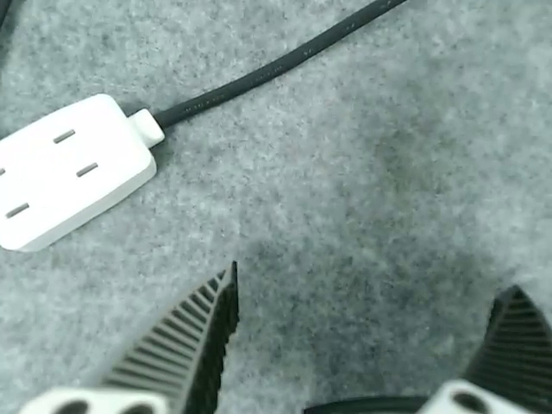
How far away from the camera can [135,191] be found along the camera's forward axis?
13.6 centimetres

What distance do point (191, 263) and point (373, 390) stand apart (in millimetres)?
79

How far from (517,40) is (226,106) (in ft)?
0.397

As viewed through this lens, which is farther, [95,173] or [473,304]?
[473,304]

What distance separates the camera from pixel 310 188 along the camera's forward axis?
0.470ft

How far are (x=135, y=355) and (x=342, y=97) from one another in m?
0.112

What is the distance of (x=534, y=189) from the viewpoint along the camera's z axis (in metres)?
0.153

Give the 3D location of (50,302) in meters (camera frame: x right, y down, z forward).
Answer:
(-0.075, 0.032, 0.130)

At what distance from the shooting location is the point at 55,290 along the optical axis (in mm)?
131

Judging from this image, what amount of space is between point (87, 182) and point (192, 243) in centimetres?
4.0

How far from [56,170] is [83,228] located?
0.087ft

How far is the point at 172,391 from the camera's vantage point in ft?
0.248

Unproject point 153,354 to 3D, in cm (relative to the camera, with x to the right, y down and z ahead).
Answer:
(-2.6, 3.2, 8.4)

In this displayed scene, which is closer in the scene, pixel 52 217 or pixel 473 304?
pixel 52 217

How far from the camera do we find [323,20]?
0.148 m

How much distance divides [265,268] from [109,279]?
5.4 centimetres

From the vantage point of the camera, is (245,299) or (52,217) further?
(245,299)

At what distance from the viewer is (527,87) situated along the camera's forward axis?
156 mm

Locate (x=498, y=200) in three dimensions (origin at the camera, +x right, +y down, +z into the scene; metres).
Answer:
(0.087, -0.003, 0.151)

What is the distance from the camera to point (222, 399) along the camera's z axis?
0.440 feet

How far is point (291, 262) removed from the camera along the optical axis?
14.1 centimetres
